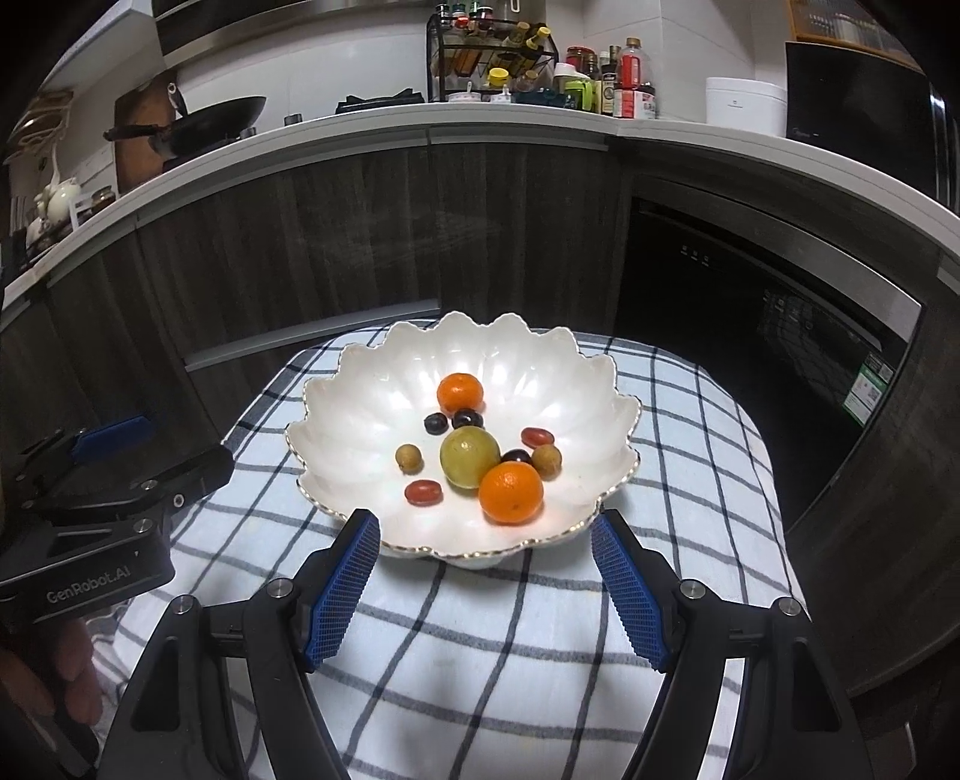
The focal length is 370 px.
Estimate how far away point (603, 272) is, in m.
0.760
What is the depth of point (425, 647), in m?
0.202
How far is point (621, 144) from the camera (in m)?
0.566
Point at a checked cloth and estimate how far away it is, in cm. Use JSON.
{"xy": [480, 659], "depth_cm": 19.5}
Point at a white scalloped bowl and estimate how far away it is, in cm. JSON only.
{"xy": [372, 407], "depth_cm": 35.6}
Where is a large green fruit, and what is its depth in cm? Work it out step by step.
Pixel: (470, 461)
Endpoints: (447, 480), (486, 432)
Span in pixels = √((486 − 447)² + (480 − 432)²) = 62 px
Actual span ≈ 4.7 cm
Depth = focal length × actual span / span in pixels = 370 × 4.7 / 62 = 28.0 cm
